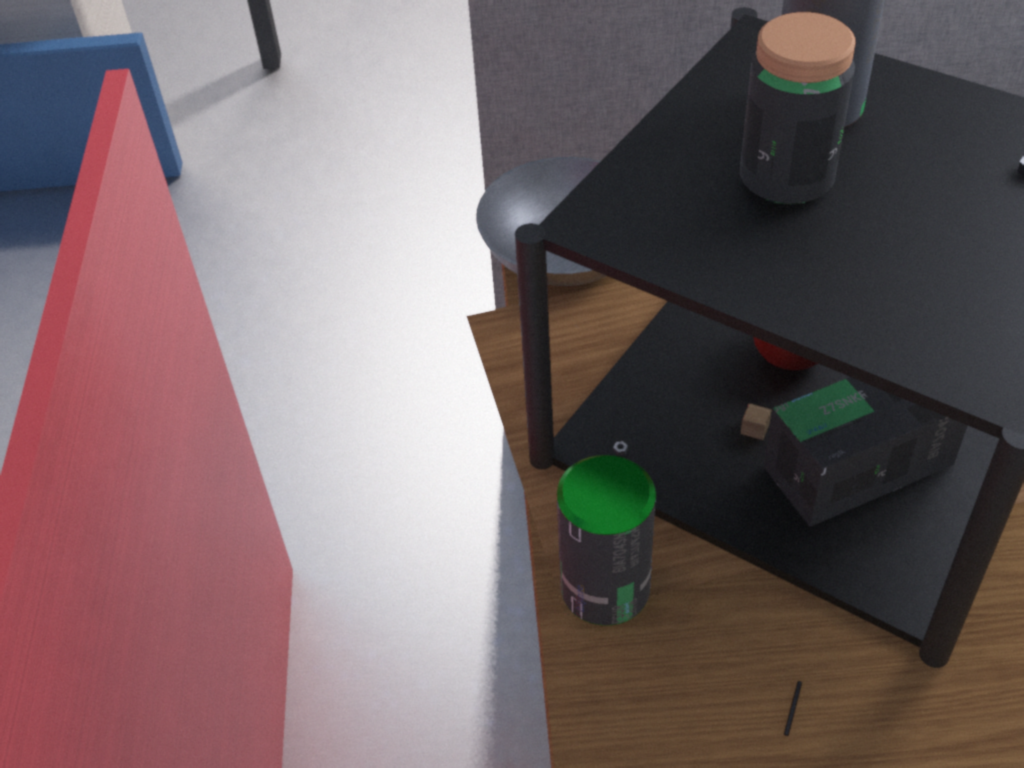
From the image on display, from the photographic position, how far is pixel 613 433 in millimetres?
1001

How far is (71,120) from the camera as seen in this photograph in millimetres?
2164

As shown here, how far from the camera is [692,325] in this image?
107.8 cm

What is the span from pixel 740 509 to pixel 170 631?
1.638 ft

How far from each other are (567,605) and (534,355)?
0.18 metres

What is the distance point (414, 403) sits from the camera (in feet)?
6.13

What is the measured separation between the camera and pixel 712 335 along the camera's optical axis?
3.506 feet

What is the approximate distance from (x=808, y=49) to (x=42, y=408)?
0.55 m

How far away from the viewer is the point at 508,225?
116.9cm

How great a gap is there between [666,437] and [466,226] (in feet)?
3.95

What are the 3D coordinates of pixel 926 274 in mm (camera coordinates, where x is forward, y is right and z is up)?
(775, 260, 69)

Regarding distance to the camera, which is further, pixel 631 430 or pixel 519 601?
pixel 519 601

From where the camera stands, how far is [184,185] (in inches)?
88.80

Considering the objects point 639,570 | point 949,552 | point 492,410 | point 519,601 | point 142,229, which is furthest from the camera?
point 492,410

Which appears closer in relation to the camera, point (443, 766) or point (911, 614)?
point (911, 614)

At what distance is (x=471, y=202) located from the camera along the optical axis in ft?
7.16

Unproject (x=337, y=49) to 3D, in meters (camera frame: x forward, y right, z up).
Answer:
(2.530, -0.358, 0.686)

